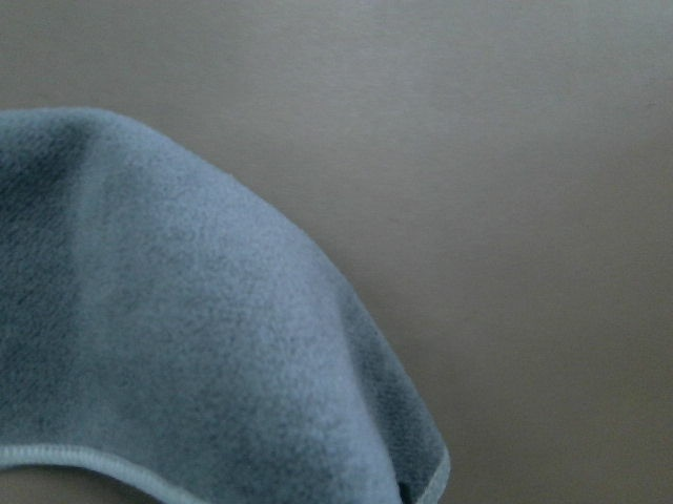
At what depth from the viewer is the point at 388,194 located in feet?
0.64

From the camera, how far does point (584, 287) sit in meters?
0.20

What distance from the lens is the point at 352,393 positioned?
0.518ft

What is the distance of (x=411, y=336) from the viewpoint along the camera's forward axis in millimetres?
192

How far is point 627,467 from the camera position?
0.20 meters

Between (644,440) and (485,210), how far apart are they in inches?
4.66

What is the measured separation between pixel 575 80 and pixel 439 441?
0.527ft

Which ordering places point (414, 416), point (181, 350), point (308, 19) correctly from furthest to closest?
point (308, 19)
point (414, 416)
point (181, 350)

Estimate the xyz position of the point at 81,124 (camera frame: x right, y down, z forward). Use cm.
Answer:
(-8.6, -4.3, 16.4)

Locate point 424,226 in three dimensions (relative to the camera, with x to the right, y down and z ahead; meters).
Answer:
(0.035, -0.010, 0.196)

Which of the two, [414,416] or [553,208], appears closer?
[414,416]

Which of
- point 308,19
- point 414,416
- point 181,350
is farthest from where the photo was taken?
point 308,19

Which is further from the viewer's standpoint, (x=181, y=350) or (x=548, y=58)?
(x=548, y=58)

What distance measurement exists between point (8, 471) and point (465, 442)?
16.6 centimetres

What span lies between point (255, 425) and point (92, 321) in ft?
0.23

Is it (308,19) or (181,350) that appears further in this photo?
(308,19)

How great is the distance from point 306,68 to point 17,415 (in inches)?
6.48

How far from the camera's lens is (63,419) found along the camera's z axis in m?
0.17

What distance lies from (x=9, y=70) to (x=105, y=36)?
0.04 m

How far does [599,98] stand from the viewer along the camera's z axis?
210mm

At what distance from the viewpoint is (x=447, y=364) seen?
0.19 m

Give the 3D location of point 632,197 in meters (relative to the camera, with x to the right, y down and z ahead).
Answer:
(0.127, -0.023, 0.210)

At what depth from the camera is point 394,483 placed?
0.514 feet
